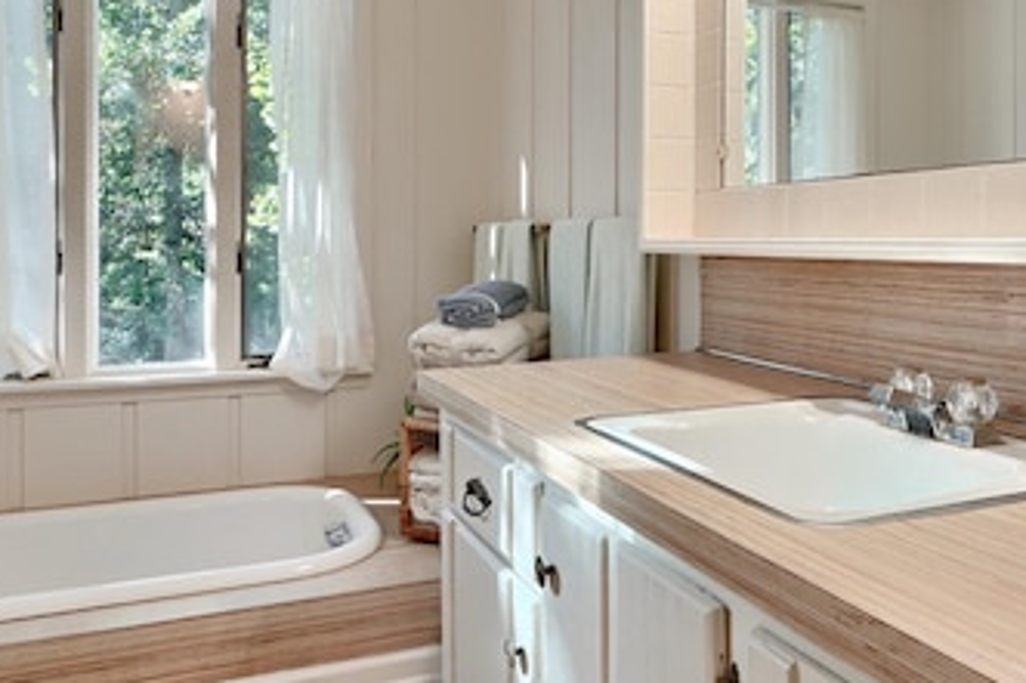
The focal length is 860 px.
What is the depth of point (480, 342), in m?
2.381
